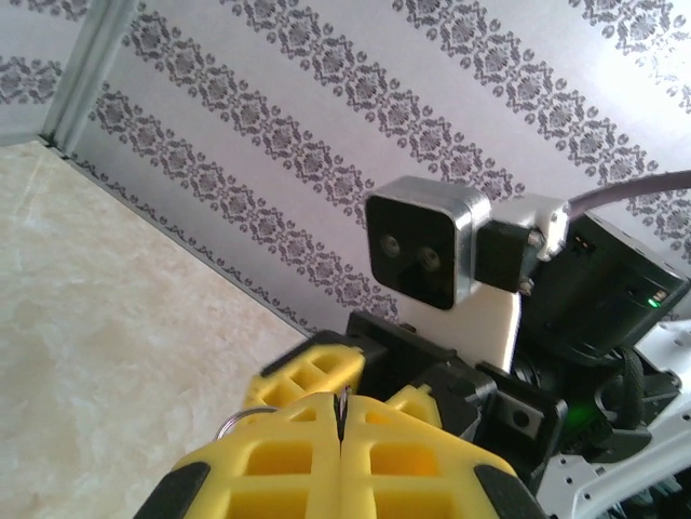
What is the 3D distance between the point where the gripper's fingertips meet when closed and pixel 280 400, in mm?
59

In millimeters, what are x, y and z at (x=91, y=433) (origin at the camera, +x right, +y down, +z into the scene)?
(-209, 144, 356)

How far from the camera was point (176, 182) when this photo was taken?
0.700 m

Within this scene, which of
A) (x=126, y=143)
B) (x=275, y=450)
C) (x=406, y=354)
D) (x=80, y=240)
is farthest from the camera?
(x=126, y=143)

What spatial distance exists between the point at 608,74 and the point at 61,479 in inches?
29.41

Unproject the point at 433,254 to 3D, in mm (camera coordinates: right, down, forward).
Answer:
(35, -3, 155)

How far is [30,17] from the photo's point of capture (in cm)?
52.0

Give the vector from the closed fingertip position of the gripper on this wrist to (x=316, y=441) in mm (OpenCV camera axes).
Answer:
(-4, -4, -23)

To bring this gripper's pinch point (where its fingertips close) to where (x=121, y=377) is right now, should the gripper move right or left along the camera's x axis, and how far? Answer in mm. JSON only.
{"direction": "left", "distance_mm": 213}

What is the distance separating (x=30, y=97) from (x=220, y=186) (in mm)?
287

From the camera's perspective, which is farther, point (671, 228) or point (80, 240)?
point (671, 228)

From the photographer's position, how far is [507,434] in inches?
6.17

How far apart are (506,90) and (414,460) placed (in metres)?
0.621

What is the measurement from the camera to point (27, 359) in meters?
0.368

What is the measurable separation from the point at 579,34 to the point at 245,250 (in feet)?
1.894

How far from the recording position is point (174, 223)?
0.727 m

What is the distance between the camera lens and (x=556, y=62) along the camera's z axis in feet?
1.852

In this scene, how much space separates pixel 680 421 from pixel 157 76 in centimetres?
76.9

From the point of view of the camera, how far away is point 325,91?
61.8 centimetres

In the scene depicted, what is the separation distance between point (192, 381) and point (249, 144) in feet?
1.217

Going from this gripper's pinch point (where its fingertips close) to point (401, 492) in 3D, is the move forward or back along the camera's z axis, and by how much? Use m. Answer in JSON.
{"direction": "back", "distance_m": 0.034}

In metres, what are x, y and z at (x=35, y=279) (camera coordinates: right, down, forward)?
(-0.313, 0.017, 0.434)

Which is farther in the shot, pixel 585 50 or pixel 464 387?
pixel 585 50

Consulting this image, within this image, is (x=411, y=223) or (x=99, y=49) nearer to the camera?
(x=411, y=223)

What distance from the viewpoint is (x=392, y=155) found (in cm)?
63.8

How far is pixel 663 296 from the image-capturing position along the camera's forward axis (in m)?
0.185

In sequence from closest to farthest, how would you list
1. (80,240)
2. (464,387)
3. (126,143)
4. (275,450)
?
(275,450) < (464,387) < (80,240) < (126,143)
